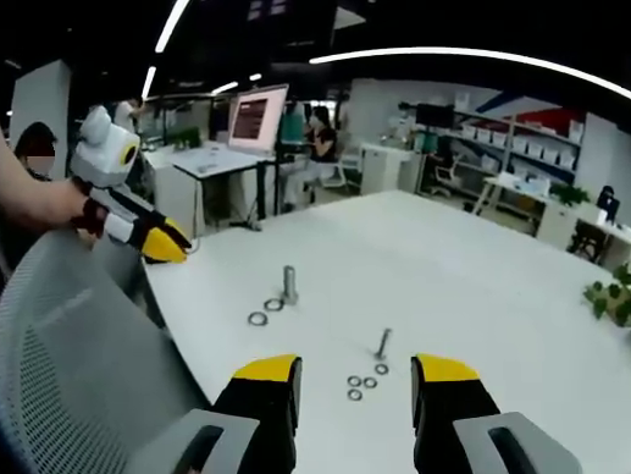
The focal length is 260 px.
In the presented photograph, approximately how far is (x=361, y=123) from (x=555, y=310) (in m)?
6.13

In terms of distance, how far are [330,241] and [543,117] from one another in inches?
208.29

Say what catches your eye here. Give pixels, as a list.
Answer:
- mesh chair (72, 367)

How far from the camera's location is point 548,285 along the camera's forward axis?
19.26 inches

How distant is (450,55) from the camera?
3907mm

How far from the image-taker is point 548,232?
6.060 feet

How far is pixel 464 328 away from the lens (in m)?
0.38

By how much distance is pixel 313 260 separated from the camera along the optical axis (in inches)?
23.01

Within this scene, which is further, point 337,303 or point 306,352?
point 337,303

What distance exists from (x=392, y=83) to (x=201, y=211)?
516.0 cm

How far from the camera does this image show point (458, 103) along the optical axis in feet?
13.73

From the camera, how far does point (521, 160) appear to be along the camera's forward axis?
3456 millimetres

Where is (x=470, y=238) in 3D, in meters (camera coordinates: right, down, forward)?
(0.514, 0.004, 0.751)

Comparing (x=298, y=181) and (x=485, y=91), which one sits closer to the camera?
(x=298, y=181)

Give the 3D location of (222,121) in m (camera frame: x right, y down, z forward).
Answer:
(-2.079, -2.495, 4.995)

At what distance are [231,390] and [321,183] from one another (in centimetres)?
259.6

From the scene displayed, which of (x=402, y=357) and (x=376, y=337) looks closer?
(x=402, y=357)

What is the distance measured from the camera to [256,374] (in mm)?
86
